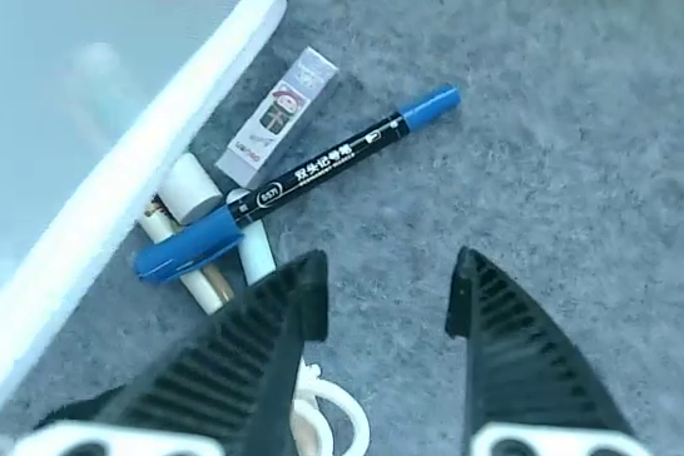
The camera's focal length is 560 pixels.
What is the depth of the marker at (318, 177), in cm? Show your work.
Physical span ≈ 14.1 cm
Endpoints: (138, 276), (458, 102)
Span in pixels = √((458 − 138)² + (276 − 102)²) = 364 px
Distance = focal length × physical span ÷ span in pixels = 560 × 14.1 ÷ 364 = 21.7 cm
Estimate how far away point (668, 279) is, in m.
0.22
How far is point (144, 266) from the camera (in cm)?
21.0
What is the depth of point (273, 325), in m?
0.10
